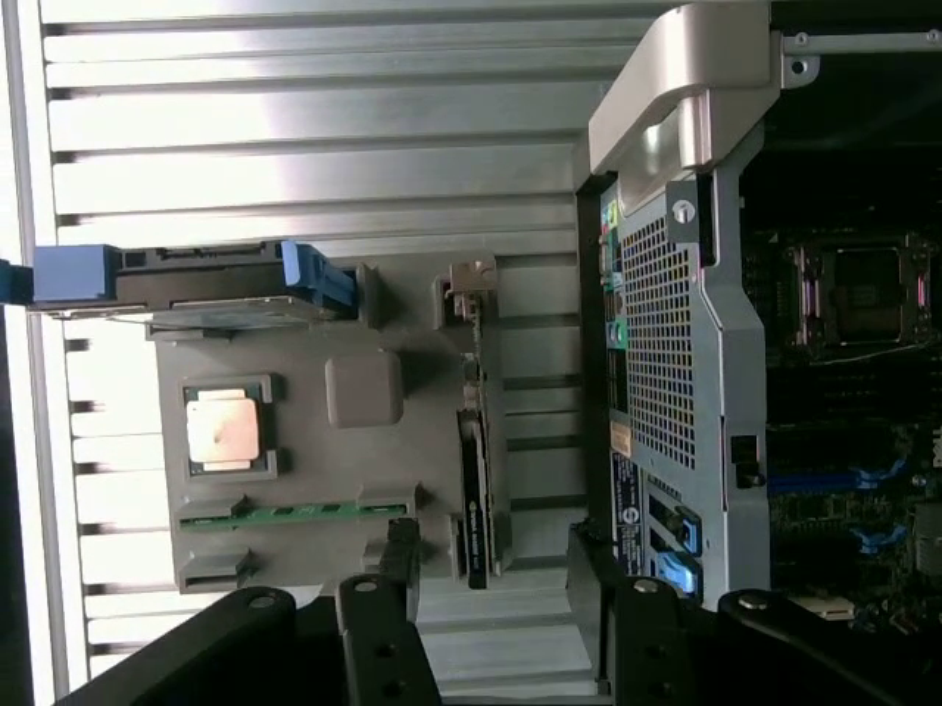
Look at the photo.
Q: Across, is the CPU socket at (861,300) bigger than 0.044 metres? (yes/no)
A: yes
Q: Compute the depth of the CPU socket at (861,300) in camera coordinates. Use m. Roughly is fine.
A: The CPU socket at (861,300) sits about 0.36 metres away.
